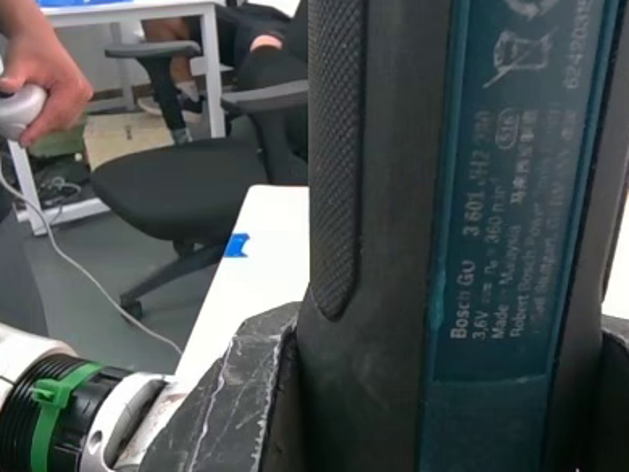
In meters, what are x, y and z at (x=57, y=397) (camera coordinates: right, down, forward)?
(-0.101, 0.064, 0.264)

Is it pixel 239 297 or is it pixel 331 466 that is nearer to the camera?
pixel 331 466

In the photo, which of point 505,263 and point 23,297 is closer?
point 505,263

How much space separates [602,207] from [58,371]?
0.859 feet

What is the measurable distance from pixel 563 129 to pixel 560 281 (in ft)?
0.051

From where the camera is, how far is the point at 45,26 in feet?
2.236

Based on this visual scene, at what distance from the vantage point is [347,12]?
59 millimetres

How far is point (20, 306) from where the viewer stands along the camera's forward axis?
829 millimetres

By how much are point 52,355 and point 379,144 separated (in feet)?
0.864

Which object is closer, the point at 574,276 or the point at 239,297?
the point at 574,276

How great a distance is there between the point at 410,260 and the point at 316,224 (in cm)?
1.2

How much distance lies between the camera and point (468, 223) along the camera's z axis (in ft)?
0.194

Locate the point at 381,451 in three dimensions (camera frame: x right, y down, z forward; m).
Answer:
(0.008, 0.024, 0.070)

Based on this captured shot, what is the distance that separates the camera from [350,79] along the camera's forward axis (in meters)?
0.061

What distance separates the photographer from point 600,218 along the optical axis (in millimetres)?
61

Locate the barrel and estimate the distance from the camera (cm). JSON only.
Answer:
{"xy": [473, 192], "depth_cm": 5.8}

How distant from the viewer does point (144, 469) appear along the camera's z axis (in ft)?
0.209

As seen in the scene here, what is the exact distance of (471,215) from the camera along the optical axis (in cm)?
5.9
